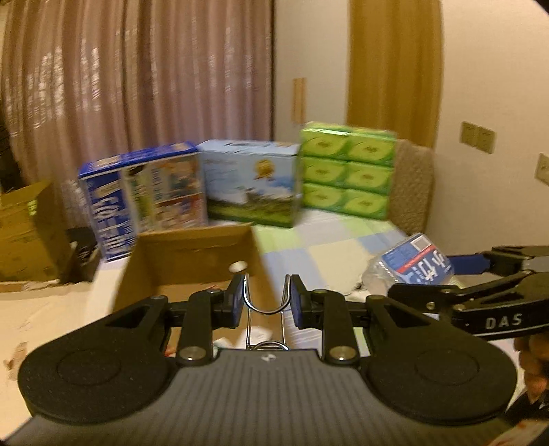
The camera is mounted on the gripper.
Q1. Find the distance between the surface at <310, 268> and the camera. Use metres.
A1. 0.542 m.

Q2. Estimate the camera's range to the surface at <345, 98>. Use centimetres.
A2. 76.5 cm.

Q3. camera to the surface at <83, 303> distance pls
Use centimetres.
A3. 70.6 cm.

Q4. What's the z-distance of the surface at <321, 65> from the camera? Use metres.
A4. 0.852 m.

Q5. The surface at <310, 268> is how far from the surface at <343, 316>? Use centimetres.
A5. 47.2 cm.

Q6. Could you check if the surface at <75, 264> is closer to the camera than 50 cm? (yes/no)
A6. No.

